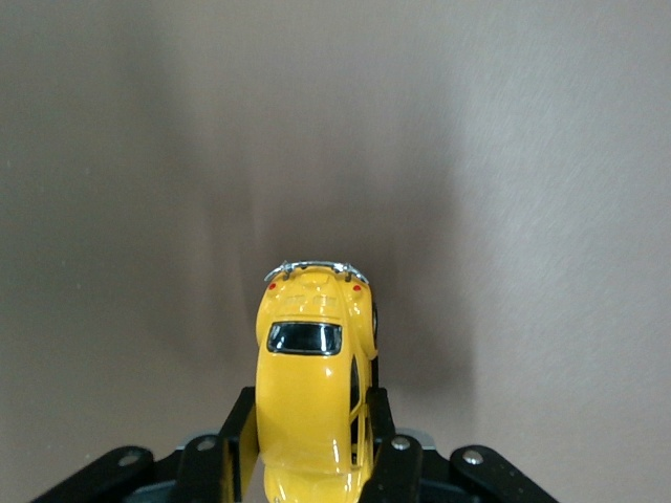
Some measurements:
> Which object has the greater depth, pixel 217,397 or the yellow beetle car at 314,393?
Pixel 217,397
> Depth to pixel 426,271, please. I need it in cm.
Roughly 16.4 cm
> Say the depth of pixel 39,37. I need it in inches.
Roughly 7.0 in
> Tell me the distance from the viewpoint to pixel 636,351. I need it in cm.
Roughly 15.4 cm
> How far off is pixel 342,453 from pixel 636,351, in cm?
Roughly 11.8 cm
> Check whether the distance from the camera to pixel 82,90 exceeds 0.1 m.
Yes
